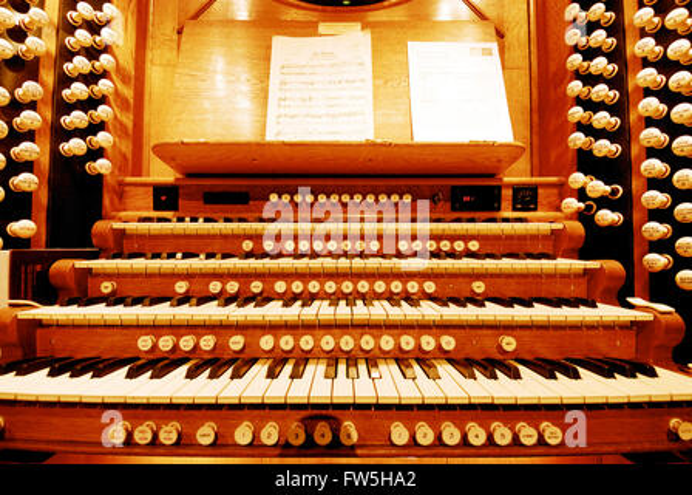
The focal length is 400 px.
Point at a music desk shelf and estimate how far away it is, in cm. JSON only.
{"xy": [339, 157], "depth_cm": 70.1}
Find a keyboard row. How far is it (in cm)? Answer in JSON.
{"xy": [337, 311], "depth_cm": 55.5}
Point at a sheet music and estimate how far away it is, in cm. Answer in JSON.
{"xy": [320, 88], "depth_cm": 82.5}
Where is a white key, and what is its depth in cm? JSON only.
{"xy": [465, 382], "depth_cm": 48.6}
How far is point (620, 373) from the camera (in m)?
0.509
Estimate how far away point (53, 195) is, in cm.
71.4
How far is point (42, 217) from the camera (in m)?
0.704
